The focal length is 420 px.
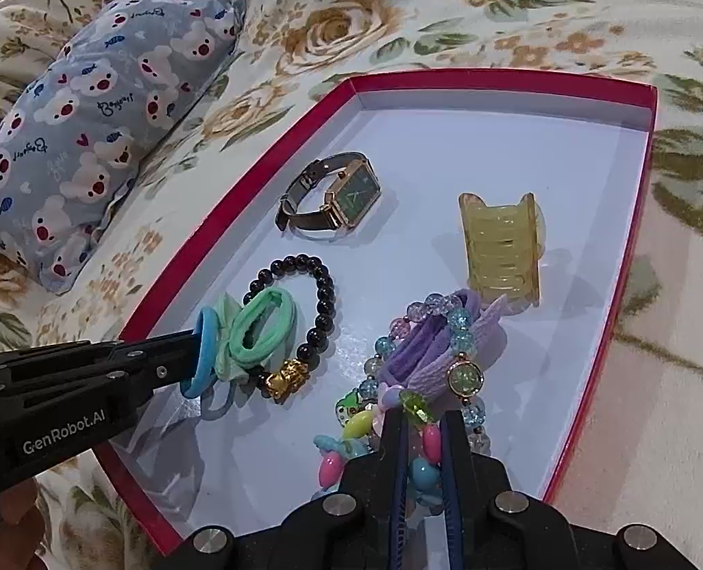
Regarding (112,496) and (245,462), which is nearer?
(245,462)

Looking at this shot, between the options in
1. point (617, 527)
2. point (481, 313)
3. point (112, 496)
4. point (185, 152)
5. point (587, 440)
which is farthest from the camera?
point (185, 152)

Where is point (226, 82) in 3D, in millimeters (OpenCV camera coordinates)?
(-205, -316, 588)

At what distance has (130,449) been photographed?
19.2cm

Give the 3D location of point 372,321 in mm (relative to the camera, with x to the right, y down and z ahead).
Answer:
(9, 15, 176)

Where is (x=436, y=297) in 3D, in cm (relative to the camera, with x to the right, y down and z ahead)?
(3.0, 0.4, 14.8)

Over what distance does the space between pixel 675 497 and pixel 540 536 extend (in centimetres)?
6.3

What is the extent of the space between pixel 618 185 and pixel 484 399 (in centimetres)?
12.1

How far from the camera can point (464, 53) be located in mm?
326

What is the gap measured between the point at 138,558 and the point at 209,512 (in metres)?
0.056

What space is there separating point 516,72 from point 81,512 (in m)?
0.365

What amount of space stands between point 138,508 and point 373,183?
194mm

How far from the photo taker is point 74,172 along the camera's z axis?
1.574 feet

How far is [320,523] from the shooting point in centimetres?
7.2

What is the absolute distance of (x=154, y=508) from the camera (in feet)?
0.486

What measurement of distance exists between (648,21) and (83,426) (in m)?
0.434

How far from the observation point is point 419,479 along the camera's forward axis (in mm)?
107

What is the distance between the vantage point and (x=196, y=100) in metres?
0.620

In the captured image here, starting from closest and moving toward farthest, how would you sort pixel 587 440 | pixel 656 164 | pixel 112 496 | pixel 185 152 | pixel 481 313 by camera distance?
pixel 587 440, pixel 481 313, pixel 656 164, pixel 112 496, pixel 185 152

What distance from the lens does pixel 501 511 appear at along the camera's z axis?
0.228 feet

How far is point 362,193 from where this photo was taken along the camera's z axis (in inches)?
8.60

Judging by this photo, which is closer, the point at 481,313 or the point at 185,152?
the point at 481,313

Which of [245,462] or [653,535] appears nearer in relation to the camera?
[653,535]
